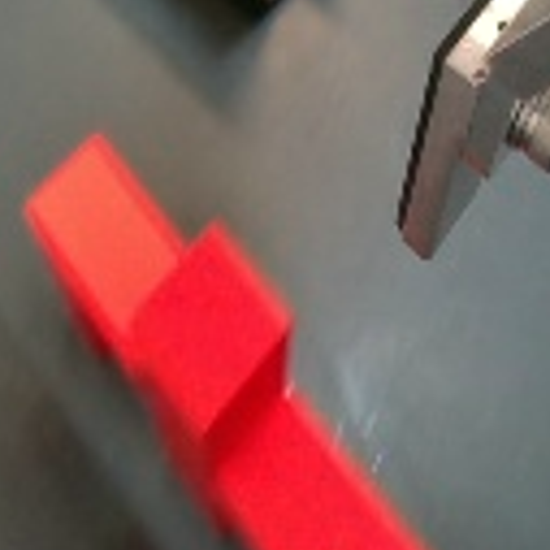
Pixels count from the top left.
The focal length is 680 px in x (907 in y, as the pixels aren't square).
the point at [491, 539] vs the point at [266, 197], which is further away
point at [266, 197]
the point at [10, 435] vs the point at [240, 162], which is further away
point at [240, 162]
the point at [426, 543] vs the point at [370, 188], which is further away
point at [370, 188]
Tell me how far it is between the point at [10, 435] and the point at [491, 539]. Answer in centimetres. Number only.
17.6
What distance is the point at [62, 184] from the camera at in centimetres? Number only.
22.4
